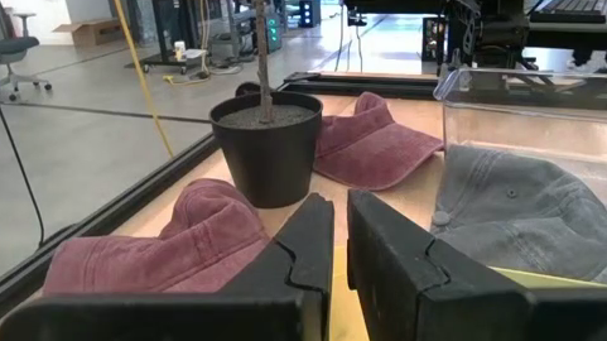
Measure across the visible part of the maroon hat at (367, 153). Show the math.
True span ≈ 9.8 cm
Endpoints: (345, 184), (392, 119)
Span in pixels = √((392 - 345)² + (184 - 119)²) = 80 px
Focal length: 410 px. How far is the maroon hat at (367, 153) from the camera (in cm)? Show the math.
Depth = focal length × true span / span in pixels = 410 × 9.8 / 80 = 50.2 cm
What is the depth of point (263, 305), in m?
0.035
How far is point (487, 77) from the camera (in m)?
0.489
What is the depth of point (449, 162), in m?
0.400
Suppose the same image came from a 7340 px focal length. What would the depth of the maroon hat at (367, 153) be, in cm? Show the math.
Depth = focal length × true span / span in pixels = 7340 × 9.8 / 80 = 899.1 cm
